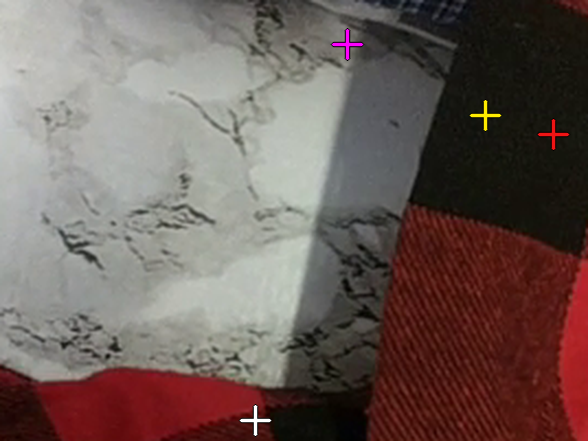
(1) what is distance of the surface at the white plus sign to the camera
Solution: That's 116 mm.
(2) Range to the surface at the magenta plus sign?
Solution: Looks like 171 mm.
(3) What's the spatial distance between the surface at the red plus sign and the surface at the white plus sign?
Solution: Roughly 65 mm in a straight line.
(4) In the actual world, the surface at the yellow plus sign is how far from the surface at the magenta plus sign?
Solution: Straight line: 71 mm.
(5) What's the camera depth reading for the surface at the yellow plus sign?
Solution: Roughly 106 mm from the viewpoint.
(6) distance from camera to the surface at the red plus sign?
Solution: About 107 mm.
